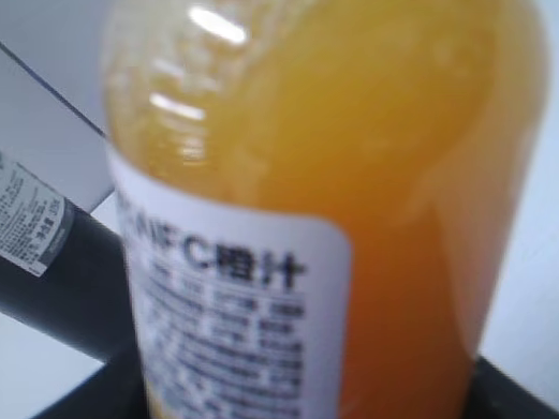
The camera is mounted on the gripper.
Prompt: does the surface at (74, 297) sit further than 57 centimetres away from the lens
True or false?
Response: false

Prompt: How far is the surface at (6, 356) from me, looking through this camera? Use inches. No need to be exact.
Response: ~14 inches

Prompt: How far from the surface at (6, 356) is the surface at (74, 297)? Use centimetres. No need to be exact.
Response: ~16 centimetres

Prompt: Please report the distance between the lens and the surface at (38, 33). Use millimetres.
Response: ~352 millimetres

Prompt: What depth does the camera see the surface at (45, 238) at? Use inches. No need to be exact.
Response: ~9 inches

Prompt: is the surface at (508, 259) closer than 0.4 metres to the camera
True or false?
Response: true

